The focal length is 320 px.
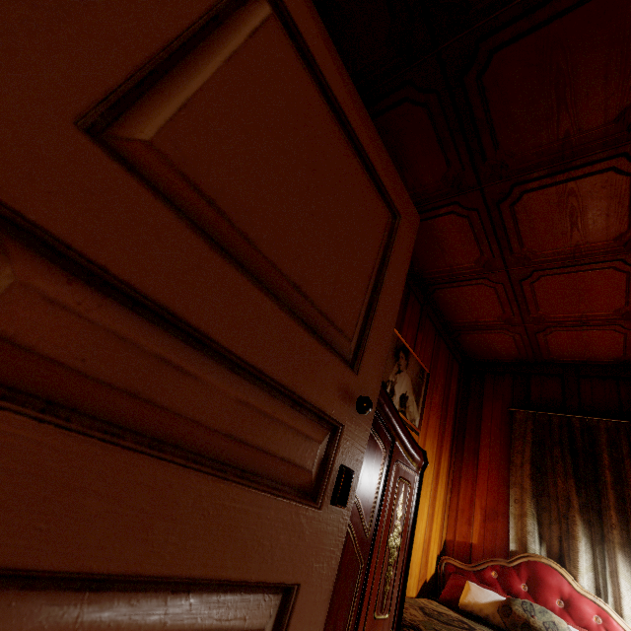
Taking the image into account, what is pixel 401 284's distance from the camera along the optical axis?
1.23m

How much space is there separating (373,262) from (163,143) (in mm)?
707

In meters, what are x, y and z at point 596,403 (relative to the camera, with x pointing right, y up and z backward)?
(2.75, -0.86, -3.08)

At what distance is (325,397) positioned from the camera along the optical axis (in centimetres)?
83

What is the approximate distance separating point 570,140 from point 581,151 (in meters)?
0.09

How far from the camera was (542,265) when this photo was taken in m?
2.41

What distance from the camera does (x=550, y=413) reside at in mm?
3145

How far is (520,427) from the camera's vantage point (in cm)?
325

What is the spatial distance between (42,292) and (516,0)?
198cm

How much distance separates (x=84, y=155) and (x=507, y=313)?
3.34 metres

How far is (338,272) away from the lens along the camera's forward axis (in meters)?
0.92

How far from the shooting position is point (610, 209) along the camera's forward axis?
1905mm

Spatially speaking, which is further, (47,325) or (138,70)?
(138,70)

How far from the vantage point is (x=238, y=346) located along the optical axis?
0.64m

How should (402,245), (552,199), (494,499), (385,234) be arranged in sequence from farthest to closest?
(494,499)
(552,199)
(402,245)
(385,234)

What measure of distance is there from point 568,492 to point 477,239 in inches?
92.4

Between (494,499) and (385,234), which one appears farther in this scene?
(494,499)

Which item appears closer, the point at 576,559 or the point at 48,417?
the point at 48,417

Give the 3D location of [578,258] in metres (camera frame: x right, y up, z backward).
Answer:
(1.88, 0.41, -2.26)

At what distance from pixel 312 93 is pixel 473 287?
2.47 meters

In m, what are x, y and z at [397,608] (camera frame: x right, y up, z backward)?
(0.36, -1.28, -1.38)

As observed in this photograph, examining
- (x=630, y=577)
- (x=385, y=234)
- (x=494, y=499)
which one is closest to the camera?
(x=385, y=234)

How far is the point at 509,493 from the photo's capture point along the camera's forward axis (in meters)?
3.09
